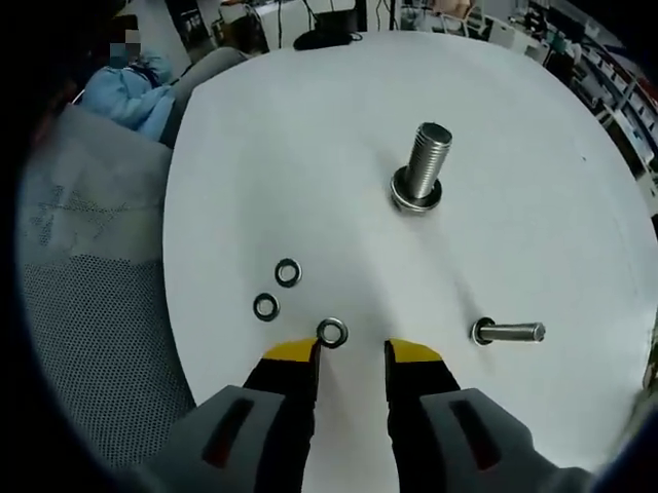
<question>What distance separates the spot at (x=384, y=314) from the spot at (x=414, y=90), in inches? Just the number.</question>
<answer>10.0</answer>
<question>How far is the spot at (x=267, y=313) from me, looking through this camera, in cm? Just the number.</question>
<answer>13.3</answer>
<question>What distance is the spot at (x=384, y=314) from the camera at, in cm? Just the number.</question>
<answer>12.9</answer>
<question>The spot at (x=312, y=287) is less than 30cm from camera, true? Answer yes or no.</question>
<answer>Yes</answer>
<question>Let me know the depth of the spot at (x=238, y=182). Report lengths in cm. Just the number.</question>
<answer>17.3</answer>
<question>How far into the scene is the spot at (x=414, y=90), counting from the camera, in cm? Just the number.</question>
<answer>20.8</answer>
